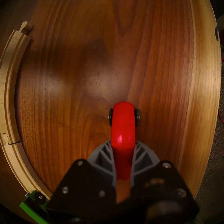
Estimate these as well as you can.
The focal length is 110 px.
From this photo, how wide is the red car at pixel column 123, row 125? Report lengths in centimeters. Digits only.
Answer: 2.2
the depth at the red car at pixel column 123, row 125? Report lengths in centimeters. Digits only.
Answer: 10.1
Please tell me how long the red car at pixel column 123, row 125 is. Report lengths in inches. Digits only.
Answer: 3.2
